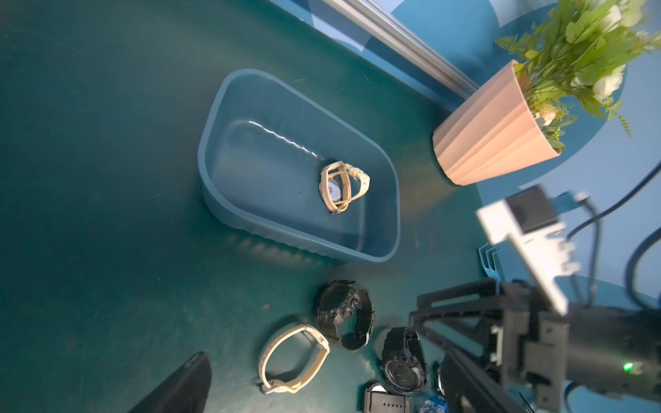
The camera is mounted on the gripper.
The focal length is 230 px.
Left or right of the claw is the blue-grey storage box near (272,136)?
(1) right
(2) left
Answer: 2
The chunky black rubber watch near (343,300), left of the hand or right of it?
(1) left
(2) right
Answer: 2
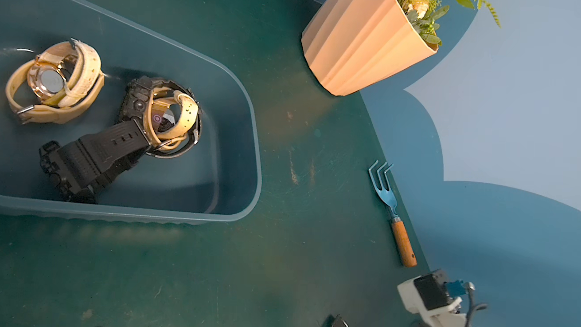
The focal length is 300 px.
Left or right of the claw is the blue-grey storage box near (3,13)?
(1) left
(2) right
Answer: 1
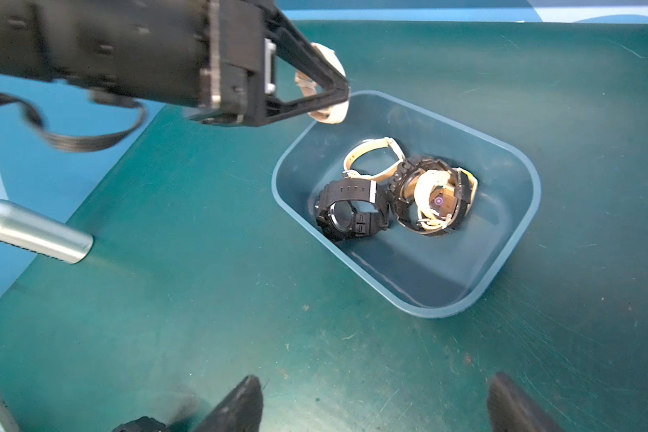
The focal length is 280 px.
Left or right of the claw is the chunky black watch near (352,223)?
(1) right
(2) left
Answer: 2
